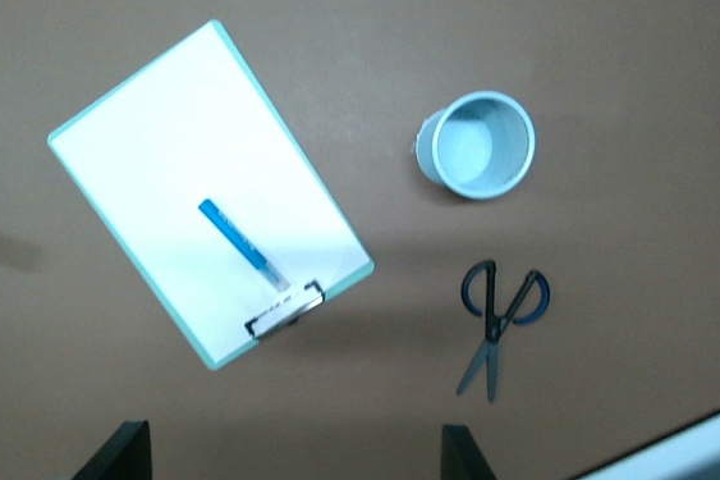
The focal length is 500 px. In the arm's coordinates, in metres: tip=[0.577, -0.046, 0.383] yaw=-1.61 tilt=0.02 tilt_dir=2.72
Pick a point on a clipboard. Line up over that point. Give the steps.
Clipboard: pixel (189, 132)
Spot straight below the gripper: (322, 263)
Gap right in the image ≈ -0.140 m
Gap up in the image ≈ 0.142 m
Image right, in the arm's axes = (cos(yaw), sin(yaw)) = (cos(-1.61), sin(-1.61)) = (-0.039, -0.999)
Image up, in the arm's axes = (-sin(yaw), cos(yaw)) = (0.999, -0.039)
Move = gap right · image right + gap up · image up = -0.140 · (-0.039, -0.999) + 0.142 · (0.999, -0.039) = (0.147, 0.134) m
New position = tip + move = (0.577, -0.046) + (0.147, 0.134) = (0.724, 0.088) m
Length of the move = √(0.147² + 0.134²) = 0.199 m
Lined up to begin with (within 0.02 m)? 0.199 ≥ 0.02, so no
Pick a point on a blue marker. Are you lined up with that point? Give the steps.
Blue marker: pixel (209, 209)
Spot straight below the gripper: (322, 263)
Gap right in the image ≈ -0.119 m
Gap up in the image ≈ 0.060 m
Image right, in the arm's axes = (cos(yaw), sin(yaw)) = (cos(-1.61), sin(-1.61)) = (-0.039, -0.999)
Image up, in the arm's axes = (-sin(yaw), cos(yaw)) = (0.999, -0.039)
Move = gap right · image right + gap up · image up = -0.119 · (-0.039, -0.999) + 0.060 · (0.999, -0.039) = (0.065, 0.117) m
New position = tip + move = (0.577, -0.046) + (0.065, 0.117) = (0.642, 0.071) m
Length of the move = √(0.065² + 0.117²) = 0.134 m
Lined up (within 0.02 m)? 0.134 ≥ 0.02, so no
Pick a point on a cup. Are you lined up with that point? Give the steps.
Cup: pixel (476, 142)
Spot straight below the gripper: (322, 263)
Gap right in the image ≈ 0.161 m
Gap up in the image ≈ 0.127 m
Image right, in the arm's axes = (cos(yaw), sin(yaw)) = (cos(-1.61), sin(-1.61)) = (-0.039, -0.999)
Image up, in the arm's axes = (-sin(yaw), cos(yaw)) = (0.999, -0.039)
Move = gap right · image right + gap up · image up = 0.161 · (-0.039, -0.999) + 0.127 · (0.999, -0.039) = (0.121, -0.166) m
New position = tip + move = (0.577, -0.046) + (0.121, -0.166) = (0.698, -0.212) m
Length of the move = √(0.121² + (-0.166)²) = 0.205 m
Lined up (within 0.02 m)? 0.205 ≥ 0.02, so no
